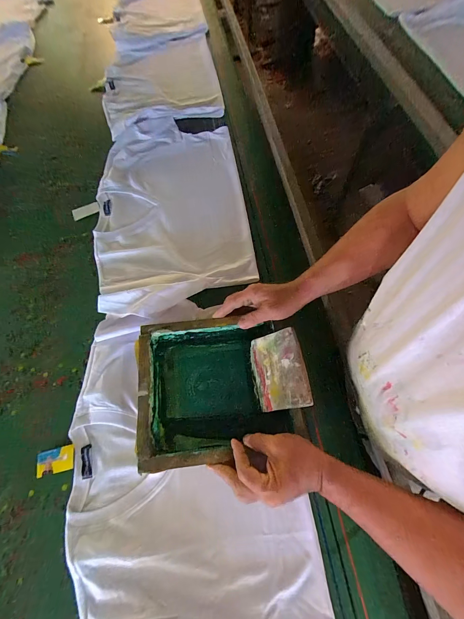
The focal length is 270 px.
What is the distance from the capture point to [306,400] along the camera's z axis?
40.9 centimetres

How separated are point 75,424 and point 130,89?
1030mm

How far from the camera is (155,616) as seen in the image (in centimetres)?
36.8

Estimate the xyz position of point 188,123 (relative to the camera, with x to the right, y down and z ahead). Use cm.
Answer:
(-13.0, -55.2, 79.7)

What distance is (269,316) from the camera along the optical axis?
0.460 m

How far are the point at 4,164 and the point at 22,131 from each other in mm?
148

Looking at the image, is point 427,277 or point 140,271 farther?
point 140,271

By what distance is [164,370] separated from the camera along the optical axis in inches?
19.57

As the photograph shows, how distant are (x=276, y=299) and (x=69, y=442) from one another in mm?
442

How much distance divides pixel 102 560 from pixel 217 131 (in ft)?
3.178

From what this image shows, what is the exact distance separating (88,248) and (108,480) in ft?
1.611

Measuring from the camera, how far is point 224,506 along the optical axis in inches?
16.82

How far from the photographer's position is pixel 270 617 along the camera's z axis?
1.197ft

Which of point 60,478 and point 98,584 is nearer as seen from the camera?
point 98,584

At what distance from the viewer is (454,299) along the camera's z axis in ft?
0.831

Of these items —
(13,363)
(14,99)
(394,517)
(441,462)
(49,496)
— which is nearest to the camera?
(441,462)

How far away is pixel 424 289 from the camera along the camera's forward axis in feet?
0.956

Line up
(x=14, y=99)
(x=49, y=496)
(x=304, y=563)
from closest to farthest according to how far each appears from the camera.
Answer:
1. (x=304, y=563)
2. (x=49, y=496)
3. (x=14, y=99)

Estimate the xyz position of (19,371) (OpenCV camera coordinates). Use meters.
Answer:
(-0.418, 0.122, 0.527)

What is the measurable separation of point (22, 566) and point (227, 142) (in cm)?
99.8

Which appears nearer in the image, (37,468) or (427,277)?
(427,277)

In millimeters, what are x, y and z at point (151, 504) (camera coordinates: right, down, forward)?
(-130, 313, 430)

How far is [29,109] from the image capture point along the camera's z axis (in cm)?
88.0
